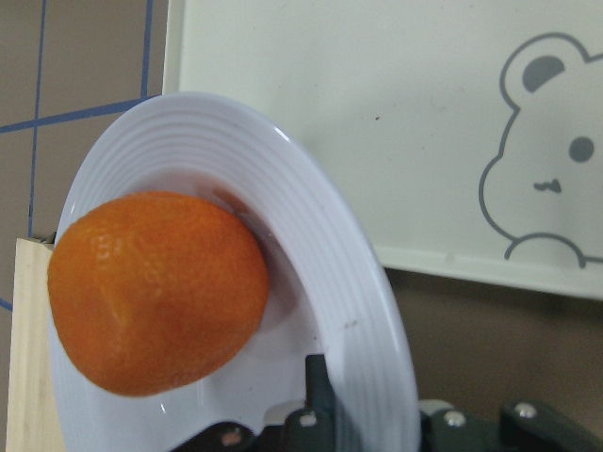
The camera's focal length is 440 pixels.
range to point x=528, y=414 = 4.2 in
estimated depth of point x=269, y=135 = 5.2 in
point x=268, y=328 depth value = 7.2 in
